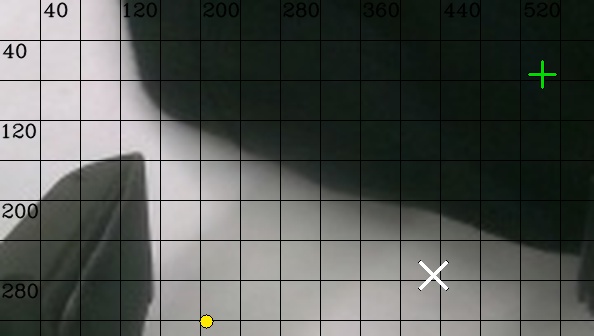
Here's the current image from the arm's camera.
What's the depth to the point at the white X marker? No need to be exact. Roughly 149 millimetres.
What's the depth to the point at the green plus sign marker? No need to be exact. Roughly 146 millimetres.
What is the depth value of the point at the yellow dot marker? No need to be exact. Roughly 136 millimetres.
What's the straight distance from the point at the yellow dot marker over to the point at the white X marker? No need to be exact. Roughly 48 millimetres.
